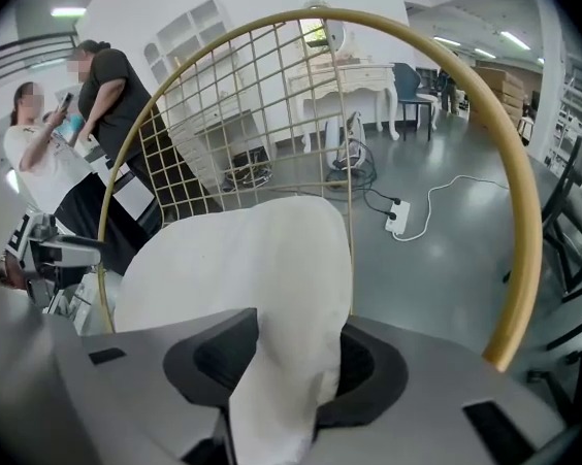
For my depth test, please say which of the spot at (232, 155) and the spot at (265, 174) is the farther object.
spot at (232, 155)

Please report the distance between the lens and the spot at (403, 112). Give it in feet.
3.7

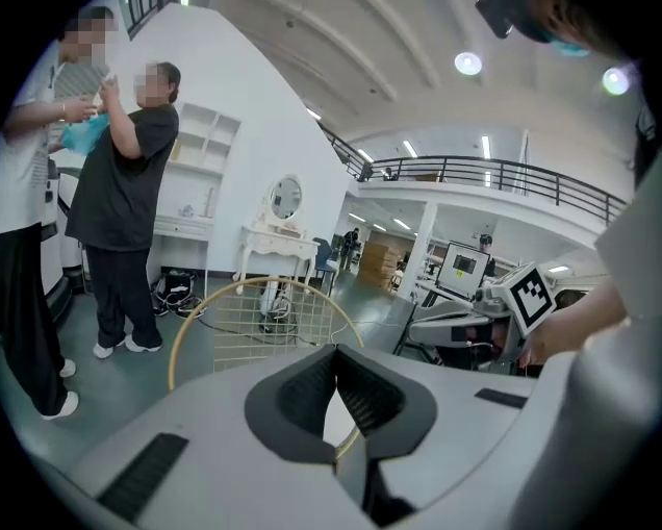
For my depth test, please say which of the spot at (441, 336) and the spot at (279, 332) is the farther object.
spot at (279, 332)

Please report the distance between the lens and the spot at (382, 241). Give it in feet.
24.1

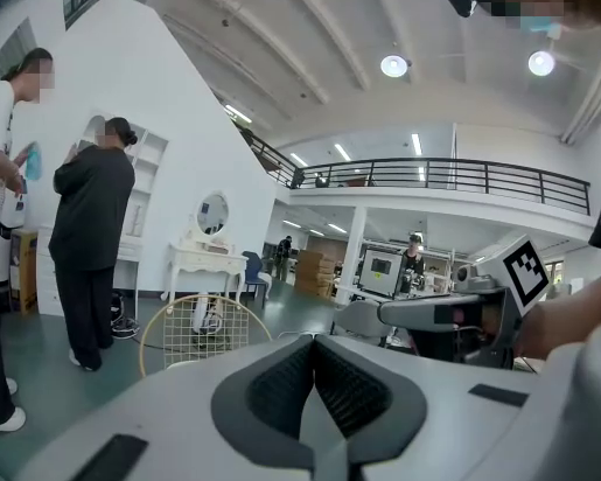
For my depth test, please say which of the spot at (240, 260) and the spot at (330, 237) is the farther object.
spot at (330, 237)

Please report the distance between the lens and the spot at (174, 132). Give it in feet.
5.7

